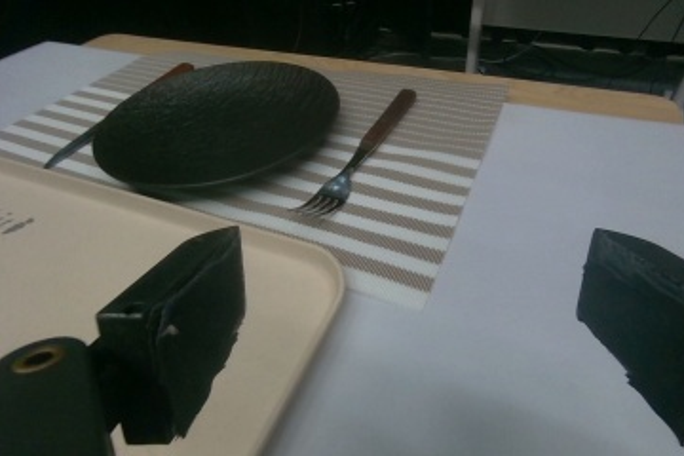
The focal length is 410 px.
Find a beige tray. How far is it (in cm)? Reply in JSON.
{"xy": [50, 268], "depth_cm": 26.6}
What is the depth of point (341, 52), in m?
1.812
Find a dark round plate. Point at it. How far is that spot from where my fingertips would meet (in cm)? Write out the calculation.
Where the fingertips would meet: pixel (402, 259), depth ~ 11.2 cm
Dark round plate: pixel (232, 118), depth ~ 37.9 cm
Ahead = object depth - fingertip depth = 37.9 - 11.2 = 26.7 cm
Right of the fingertips ~ -13.4 cm
Down from the fingertips ~ -11.0 cm
Total distance = sqrt(ahead**2 + right**2 + down**2) = sqrt(26.7**2 + (-13.4)**2 + (-11.0)**2) = 31.8 cm
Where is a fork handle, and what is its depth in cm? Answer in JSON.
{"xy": [401, 101], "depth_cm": 38.4}
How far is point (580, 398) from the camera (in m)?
0.192
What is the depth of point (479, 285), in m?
0.241
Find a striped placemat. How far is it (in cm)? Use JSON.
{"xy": [388, 232], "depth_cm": 27.5}
